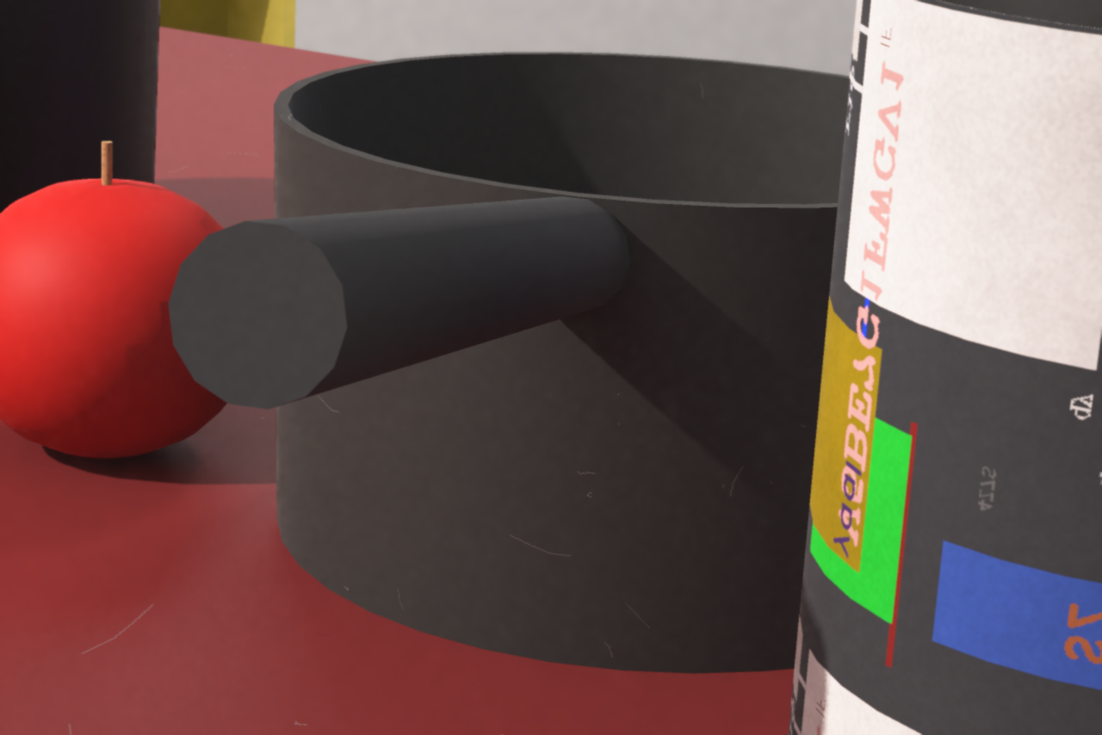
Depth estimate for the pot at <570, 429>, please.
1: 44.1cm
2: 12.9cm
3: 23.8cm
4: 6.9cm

1

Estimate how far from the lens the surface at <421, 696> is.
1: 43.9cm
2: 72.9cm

1

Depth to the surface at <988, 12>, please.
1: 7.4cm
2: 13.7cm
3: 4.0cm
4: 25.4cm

4

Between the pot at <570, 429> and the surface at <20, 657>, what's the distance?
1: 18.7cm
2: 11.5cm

2

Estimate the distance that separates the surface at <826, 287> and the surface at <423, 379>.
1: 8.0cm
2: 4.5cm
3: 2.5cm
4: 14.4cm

1

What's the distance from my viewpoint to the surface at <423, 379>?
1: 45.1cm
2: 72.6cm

1

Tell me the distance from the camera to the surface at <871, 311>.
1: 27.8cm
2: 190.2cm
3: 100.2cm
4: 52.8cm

1

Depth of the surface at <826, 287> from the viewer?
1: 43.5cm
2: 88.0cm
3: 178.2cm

1

